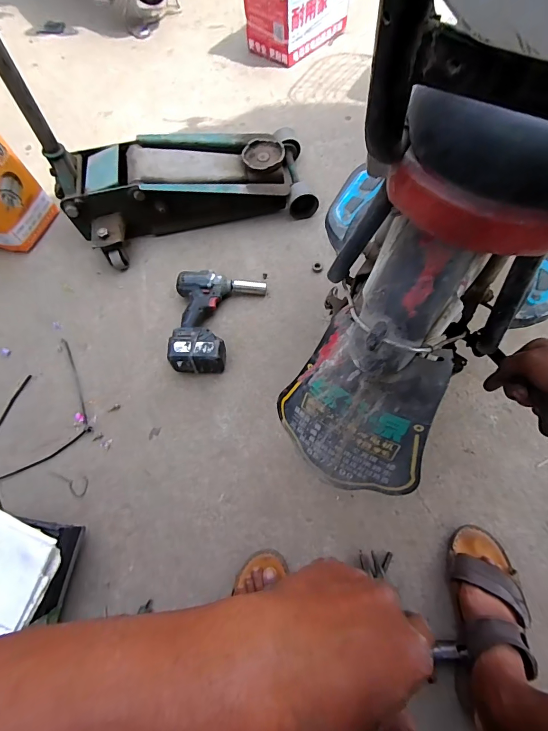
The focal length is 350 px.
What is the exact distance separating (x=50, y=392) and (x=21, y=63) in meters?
1.21

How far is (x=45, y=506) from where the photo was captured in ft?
2.15

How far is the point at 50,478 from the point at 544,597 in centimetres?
89.3

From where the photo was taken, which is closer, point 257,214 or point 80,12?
point 257,214

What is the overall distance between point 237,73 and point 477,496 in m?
1.36

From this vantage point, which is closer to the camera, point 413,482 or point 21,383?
point 413,482

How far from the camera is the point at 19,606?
490mm

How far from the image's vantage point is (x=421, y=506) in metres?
0.63

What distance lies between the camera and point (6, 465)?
2.308 feet

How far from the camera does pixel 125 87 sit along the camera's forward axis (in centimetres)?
113.6

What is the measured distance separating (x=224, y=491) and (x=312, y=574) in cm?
47.6

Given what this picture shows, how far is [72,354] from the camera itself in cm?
77.9

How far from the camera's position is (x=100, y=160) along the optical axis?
0.82m

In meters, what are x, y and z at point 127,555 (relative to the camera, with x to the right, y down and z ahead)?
(-0.262, 0.340, 0.630)

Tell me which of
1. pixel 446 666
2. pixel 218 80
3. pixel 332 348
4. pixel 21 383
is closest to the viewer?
pixel 332 348

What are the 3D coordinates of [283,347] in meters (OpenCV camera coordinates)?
(0.021, -0.041, 0.799)

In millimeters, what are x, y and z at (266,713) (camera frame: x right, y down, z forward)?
(-3, 145, 146)

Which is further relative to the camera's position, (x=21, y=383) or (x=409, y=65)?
(x=21, y=383)

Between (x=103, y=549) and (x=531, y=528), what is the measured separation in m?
0.75

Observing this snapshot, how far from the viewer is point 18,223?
0.85m

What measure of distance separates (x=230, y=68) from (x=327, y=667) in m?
1.47

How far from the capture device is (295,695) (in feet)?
0.49

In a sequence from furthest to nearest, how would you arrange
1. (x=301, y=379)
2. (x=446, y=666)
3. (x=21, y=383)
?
1. (x=21, y=383)
2. (x=446, y=666)
3. (x=301, y=379)
